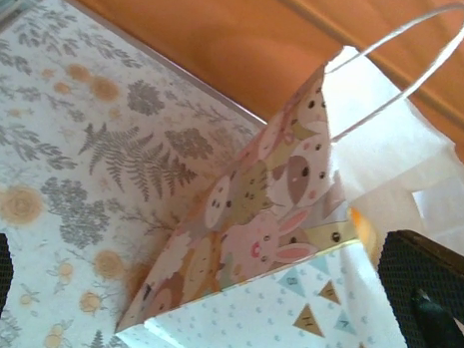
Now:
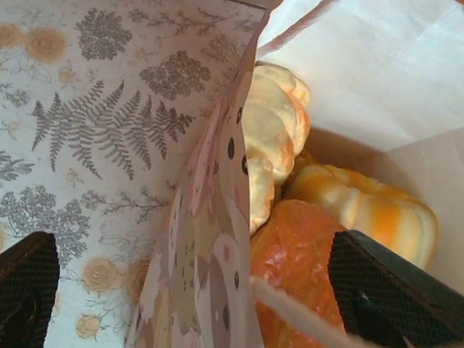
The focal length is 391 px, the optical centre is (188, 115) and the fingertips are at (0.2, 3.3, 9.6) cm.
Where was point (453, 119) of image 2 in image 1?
[391, 171]
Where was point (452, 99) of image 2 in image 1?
[391, 156]
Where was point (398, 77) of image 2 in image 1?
[363, 140]
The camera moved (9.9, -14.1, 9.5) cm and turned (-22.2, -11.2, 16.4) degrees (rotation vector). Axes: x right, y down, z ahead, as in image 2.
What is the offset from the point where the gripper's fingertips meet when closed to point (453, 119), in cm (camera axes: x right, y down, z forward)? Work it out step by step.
In image 1: (391, 171)
Lens distortion: small
Corrected for the turn = (391, 171) rotated by (22.2, 11.2, -16.4) degrees = (501, -70)
Parallax in y = -70 - 119 = -189 px
Pixels from centre = -70 - 115 = -185 px
Depth = (focal length * move down - pixels from centre * move ahead) / parallax = (391 * (-14.1) - (-185) * 9.5) / (-189) = (-5513.1 - (-1757.5)) / (-189) = -3755.6 / (-189) = 19.9 cm
Right of the camera ≈ 13.7 cm
Down from the camera ≈ 0.2 cm
From the fingertips = (right, down, depth) - fingertips = (13.7, 0.2, 19.9) - (0.2, 3.3, 9.6) = (13.5, -3.1, 10.3) cm
Would closing now pinch that exact spot? no
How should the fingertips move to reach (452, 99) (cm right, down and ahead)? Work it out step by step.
In image 1: (391, 156)
Lens distortion: small
Corrected for the turn = (391, 156) rotated by (22.2, 11.2, -16.4) degrees = (500, -89)
Parallax in y = -89 - 99 = -188 px
Pixels from centre = -89 - 115 = -204 px
Depth = (focal length * move down - pixels from centre * move ahead) / parallax = (391 * (-14.1) - (-204) * 9.5) / (-188) = (-5513.1 - (-1938)) / (-188) = -3575.1 / (-188) = 19.0 cm
Right of the camera ≈ 13.0 cm
Down from the camera ≈ -0.8 cm
From the fingertips = (right, down, depth) - fingertips = (13.0, -0.8, 19.0) - (0.2, 3.3, 9.6) = (12.8, -4.1, 9.4) cm
Would closing now pinch that exact spot? no
